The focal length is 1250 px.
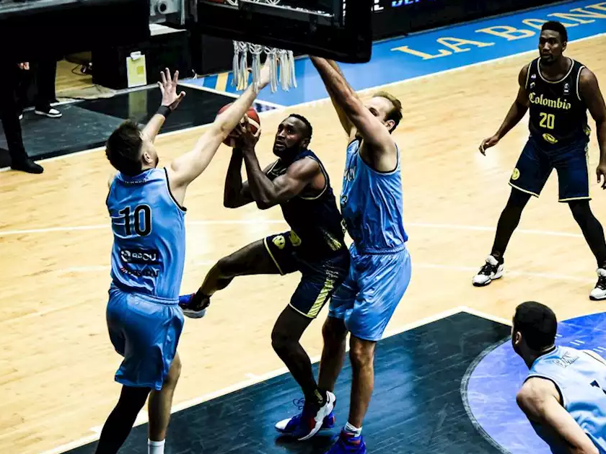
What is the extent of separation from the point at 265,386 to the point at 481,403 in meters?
1.29

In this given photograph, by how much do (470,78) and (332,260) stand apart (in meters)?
8.68

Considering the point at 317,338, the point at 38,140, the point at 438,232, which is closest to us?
the point at 317,338

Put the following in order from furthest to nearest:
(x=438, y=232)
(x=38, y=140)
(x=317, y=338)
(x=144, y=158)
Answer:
(x=38, y=140), (x=438, y=232), (x=317, y=338), (x=144, y=158)

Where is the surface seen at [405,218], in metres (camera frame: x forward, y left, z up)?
(10.33, -0.85, 0.07)

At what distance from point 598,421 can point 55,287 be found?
5.34 metres

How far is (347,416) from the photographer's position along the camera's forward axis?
7.00 meters

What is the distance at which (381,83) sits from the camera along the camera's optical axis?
14.6 m

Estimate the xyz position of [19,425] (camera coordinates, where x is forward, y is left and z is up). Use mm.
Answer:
(7090, 1603, -1125)

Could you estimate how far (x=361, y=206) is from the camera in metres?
6.40

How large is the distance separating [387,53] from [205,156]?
34.8ft

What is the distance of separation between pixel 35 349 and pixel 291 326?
2270 millimetres

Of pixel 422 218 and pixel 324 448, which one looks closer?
pixel 324 448

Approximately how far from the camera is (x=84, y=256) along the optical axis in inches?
381

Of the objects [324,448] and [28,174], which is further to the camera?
[28,174]

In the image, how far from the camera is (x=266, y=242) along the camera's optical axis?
6940 mm

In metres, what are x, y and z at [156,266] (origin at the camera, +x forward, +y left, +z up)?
(5.91, 0.69, -0.19)

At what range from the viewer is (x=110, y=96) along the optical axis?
1438 cm

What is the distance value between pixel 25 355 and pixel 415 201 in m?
4.00

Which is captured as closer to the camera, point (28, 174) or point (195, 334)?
point (195, 334)

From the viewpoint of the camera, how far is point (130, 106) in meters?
14.0

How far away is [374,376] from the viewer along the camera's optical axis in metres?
7.55

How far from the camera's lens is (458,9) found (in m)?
17.8
